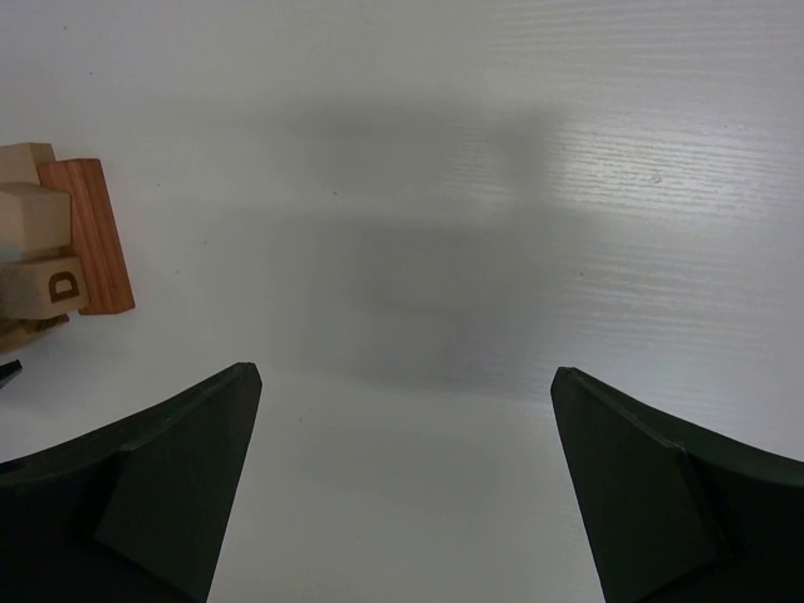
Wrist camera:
### teleop check: sideways distance from claw to the lettered block at (40, 289)? (Unit: centimeters) Number only. Use signs: + is left.
19.2

### teleop check: sideways distance from claw to the streaked brown wood block at (77, 176)? (Unit: centimeters) Number only. Use signs: + is left.
18.0

### From this vantage point, how far off is the lettered block at (40, 289)? (Unit: centimeters) Number only.
25.9

### remaining TCP advance to the streaked brown wood block at (77, 176)? (Unit: centimeters) Number only.
15.2

